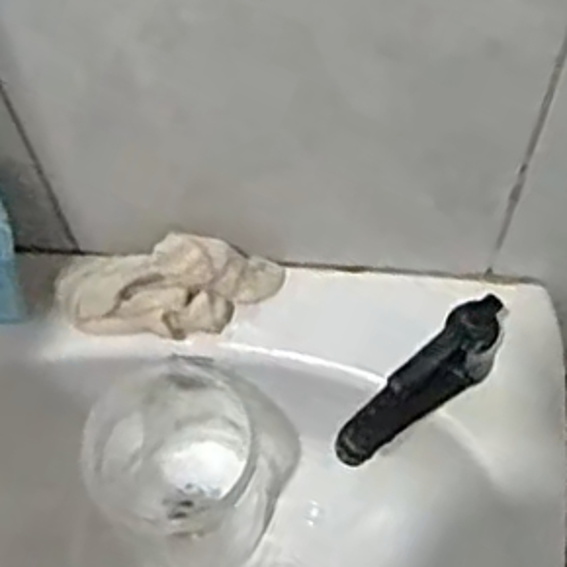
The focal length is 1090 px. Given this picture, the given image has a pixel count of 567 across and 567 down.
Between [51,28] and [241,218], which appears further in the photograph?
[241,218]

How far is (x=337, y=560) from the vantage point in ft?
2.288

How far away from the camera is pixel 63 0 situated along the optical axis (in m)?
0.453

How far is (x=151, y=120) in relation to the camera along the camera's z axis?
526 mm

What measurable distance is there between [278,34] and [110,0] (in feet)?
0.229

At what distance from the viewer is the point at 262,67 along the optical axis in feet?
1.594

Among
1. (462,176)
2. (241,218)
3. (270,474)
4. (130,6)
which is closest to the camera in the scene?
(130,6)

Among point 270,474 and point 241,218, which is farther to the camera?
point 270,474

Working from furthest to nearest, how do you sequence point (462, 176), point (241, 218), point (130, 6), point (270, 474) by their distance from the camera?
point (270, 474) > point (241, 218) > point (462, 176) > point (130, 6)

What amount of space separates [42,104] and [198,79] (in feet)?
0.248

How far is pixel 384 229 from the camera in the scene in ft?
2.027

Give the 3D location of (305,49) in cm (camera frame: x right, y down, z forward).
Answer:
(1.0, -9.9, 47.1)

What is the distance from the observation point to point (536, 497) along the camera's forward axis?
0.601m

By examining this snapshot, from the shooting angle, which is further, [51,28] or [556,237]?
[556,237]

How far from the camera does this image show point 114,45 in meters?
0.477

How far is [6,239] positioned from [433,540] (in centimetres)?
32.0

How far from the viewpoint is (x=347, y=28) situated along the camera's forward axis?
45.4cm

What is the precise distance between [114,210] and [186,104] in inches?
4.29

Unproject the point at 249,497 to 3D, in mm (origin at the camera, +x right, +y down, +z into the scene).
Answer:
(-23, 142, 716)

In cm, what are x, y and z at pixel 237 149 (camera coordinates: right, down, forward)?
(-2.2, -6.6, 54.9)

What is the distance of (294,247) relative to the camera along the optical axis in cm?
63.9

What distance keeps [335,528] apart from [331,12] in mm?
371

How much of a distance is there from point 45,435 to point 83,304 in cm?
17.2
